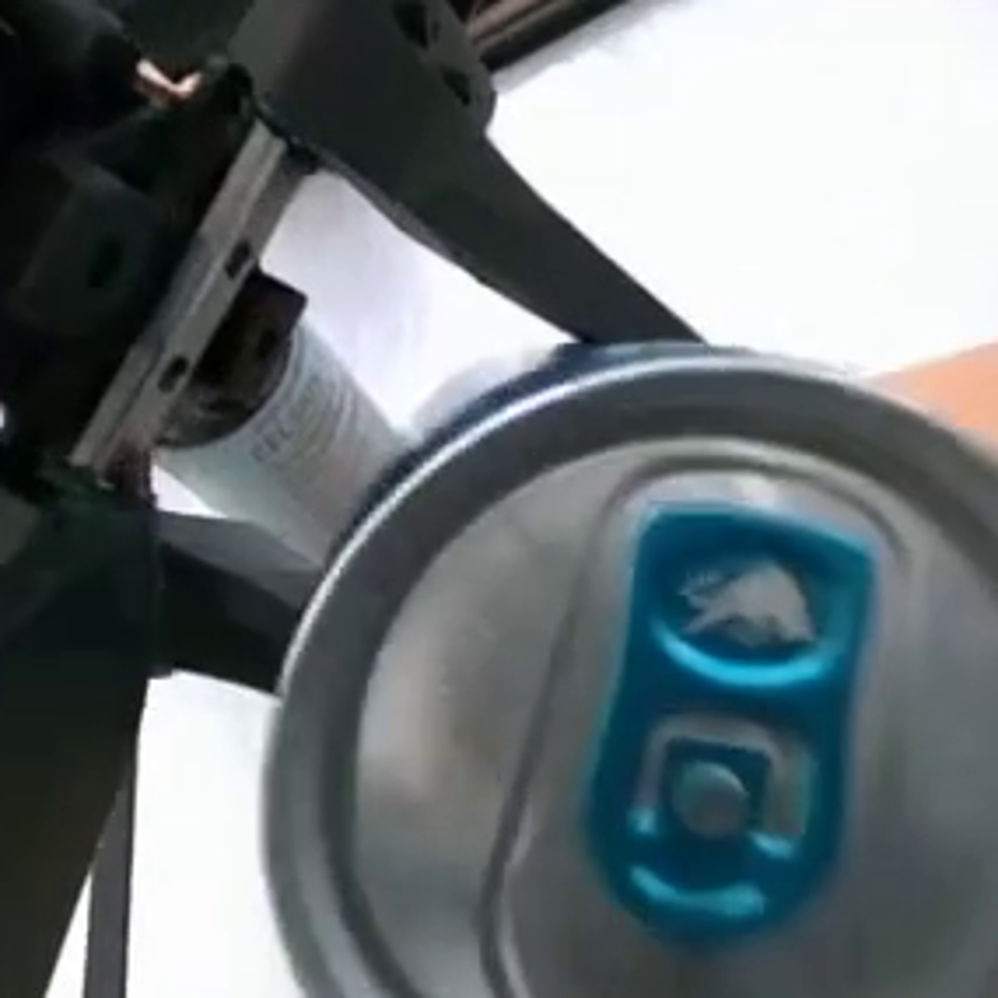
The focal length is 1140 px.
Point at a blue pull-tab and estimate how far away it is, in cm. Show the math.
Position in the image: (719, 754)
Edge pixels: (693, 944), (765, 512)
Apparent size = √((765 - 693)² + (944 - 512)²) = 438 px
True size ≈ 2.8 cm
Depth = focal length × true size / apparent size = 1140 × 2.8 / 438 = 7.3 cm
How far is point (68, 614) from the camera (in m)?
0.086
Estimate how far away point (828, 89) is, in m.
0.517
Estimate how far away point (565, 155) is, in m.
0.559
